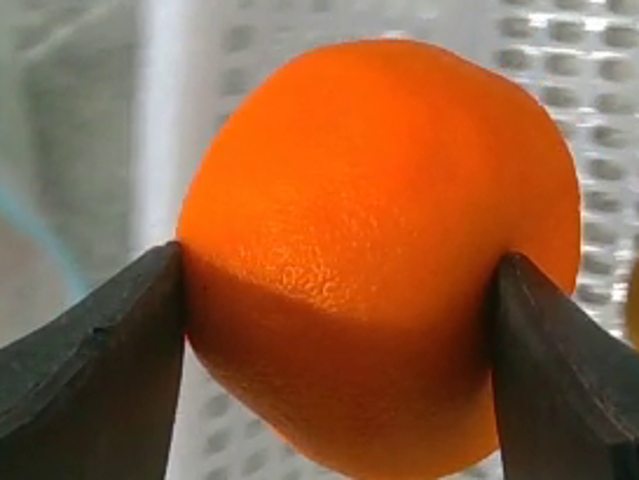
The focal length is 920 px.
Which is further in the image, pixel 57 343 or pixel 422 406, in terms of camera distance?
pixel 422 406

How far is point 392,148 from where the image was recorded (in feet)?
0.436

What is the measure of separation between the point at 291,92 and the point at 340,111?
0.011 metres

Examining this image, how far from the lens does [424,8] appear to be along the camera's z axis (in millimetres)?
260

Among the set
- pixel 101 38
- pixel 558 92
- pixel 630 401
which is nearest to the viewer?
pixel 630 401

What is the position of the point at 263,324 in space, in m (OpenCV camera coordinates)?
(-0.008, 0.012, 0.135)

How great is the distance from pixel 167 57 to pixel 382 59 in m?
0.082

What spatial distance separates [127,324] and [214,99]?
11.0 centimetres

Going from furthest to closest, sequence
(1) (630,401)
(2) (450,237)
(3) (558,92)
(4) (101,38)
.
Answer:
(4) (101,38), (3) (558,92), (2) (450,237), (1) (630,401)

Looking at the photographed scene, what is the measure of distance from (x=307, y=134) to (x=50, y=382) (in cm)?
5.8

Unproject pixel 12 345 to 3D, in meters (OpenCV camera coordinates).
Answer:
(-0.034, 0.011, 0.105)

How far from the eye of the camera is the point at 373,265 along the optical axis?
130 mm

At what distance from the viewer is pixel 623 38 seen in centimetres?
25.1

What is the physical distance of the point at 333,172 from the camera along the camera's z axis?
13.3 centimetres

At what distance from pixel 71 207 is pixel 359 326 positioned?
28.0cm

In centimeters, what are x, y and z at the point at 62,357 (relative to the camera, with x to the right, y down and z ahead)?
(-2.7, 1.2, 10.1)

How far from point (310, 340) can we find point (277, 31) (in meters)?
0.113

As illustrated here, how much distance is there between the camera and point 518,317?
0.392 ft

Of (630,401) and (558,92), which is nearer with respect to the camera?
(630,401)

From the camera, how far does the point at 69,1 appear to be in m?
0.367

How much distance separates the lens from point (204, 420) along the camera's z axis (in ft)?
0.788

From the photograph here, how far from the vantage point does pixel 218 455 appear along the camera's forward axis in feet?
0.810

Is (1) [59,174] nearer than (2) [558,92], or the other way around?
(2) [558,92]
